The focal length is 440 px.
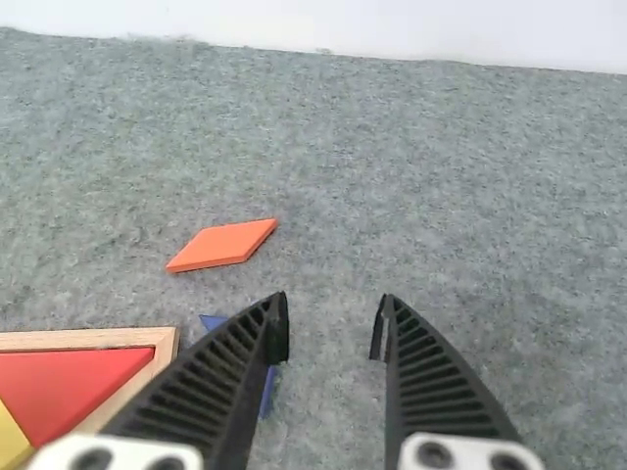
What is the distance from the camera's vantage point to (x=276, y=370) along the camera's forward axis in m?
0.247

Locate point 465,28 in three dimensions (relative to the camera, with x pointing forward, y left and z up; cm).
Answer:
(38.6, -13.5, 17.5)

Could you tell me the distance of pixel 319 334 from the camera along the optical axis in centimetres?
25.8

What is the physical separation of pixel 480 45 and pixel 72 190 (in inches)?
13.98

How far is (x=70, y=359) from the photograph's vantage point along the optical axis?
0.242 meters

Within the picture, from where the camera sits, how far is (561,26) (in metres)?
0.369

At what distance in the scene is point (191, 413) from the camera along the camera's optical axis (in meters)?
0.086

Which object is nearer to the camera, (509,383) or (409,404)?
(409,404)

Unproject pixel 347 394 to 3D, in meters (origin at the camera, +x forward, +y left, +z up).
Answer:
(0.239, -0.020, -0.087)

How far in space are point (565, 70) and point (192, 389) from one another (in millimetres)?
412

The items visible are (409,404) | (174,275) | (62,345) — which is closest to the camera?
(409,404)

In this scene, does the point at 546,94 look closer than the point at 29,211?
No

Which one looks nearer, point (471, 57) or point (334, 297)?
point (334, 297)

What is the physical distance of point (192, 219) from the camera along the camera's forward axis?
0.304m

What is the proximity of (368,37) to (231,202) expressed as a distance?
0.692ft

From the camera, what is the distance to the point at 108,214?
0.307 m

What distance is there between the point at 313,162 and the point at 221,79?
0.124 meters

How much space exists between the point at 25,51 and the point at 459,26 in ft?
1.287

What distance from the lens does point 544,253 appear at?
0.933 ft

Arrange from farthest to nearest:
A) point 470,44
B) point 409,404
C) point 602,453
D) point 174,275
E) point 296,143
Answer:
1. point 470,44
2. point 296,143
3. point 174,275
4. point 602,453
5. point 409,404

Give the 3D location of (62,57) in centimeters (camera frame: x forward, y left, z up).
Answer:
(40.7, 22.5, 15.9)

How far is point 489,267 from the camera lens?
11.01 inches

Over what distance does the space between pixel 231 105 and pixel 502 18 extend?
237mm
